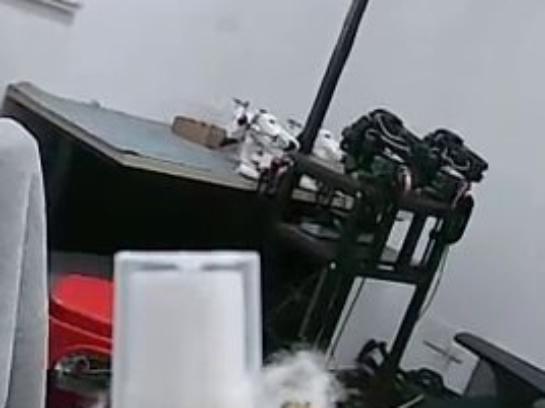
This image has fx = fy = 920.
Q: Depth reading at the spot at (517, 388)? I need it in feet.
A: 4.2 feet.
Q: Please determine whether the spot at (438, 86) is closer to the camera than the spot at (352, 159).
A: No.
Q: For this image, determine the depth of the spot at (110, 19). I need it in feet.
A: 6.5 feet.
